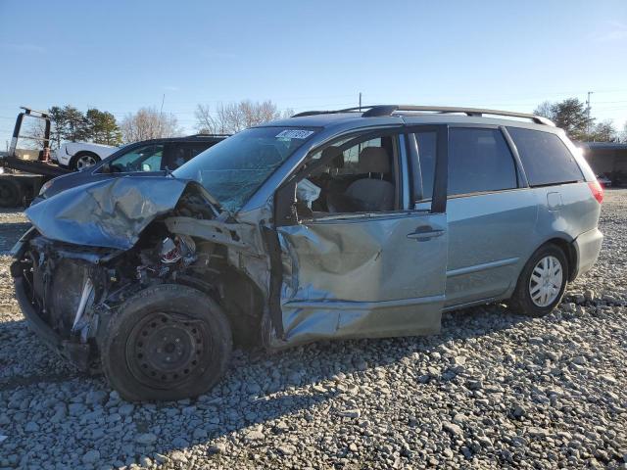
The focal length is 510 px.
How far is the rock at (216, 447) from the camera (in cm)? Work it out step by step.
Opposite edges: (207, 449), (226, 447)
Physical size ≈ 10.3 cm
Size in pixels = √((226 - 207)² + (449 - 447)²) = 19 px
Depth = focal length · physical size / size in pixels = 510 · 10.3 / 19 = 276.5 cm
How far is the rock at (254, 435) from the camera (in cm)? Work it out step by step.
Opposite edges: (244, 437), (264, 435)
Physical size ≈ 11.5 cm
Size in pixels = √((264 - 244)² + (437 - 435)²) = 20 px
Depth = focal length · physical size / size in pixels = 510 · 11.5 / 20 = 293.2 cm
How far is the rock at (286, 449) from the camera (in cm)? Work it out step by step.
Opposite edges: (277, 447), (295, 451)
Physical size ≈ 10.2 cm
Size in pixels = √((295 - 277)² + (451 - 447)²) = 18 px
Depth = focal length · physical size / size in pixels = 510 · 10.2 / 18 = 289.0 cm
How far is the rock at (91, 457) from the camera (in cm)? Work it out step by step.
Opposite edges: (82, 457), (100, 457)
Physical size ≈ 9.3 cm
Size in pixels = 100 - 82 = 18 px
Depth = focal length · physical size / size in pixels = 510 · 9.3 / 18 = 263.5 cm
